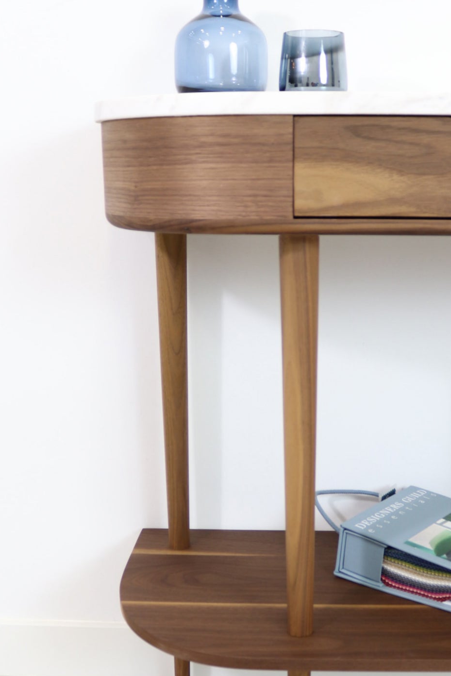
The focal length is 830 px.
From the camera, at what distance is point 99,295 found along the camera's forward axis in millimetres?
1260

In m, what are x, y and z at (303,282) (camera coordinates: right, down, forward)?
(0.08, -0.06, 0.88)

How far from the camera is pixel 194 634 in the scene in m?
0.99

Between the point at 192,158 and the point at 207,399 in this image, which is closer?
the point at 192,158

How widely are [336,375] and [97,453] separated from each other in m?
0.39

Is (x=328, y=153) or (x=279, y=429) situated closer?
(x=328, y=153)

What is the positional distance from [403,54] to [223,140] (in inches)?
18.2

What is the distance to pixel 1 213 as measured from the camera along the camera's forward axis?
4.11 ft

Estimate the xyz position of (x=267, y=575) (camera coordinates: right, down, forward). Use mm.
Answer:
(59, 332, 1138)

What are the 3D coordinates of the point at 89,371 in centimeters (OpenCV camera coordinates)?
(-21, 5, 128)

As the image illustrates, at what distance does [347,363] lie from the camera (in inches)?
49.3

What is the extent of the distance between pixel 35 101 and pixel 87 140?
9 centimetres

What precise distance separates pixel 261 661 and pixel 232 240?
1.96ft

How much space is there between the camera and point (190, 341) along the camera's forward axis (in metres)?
1.25

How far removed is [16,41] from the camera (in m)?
1.21

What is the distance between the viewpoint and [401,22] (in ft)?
3.82

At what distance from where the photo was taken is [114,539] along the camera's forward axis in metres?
1.32

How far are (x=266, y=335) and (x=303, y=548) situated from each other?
40cm

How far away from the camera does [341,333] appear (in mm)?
1244

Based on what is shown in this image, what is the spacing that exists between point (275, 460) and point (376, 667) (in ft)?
1.35
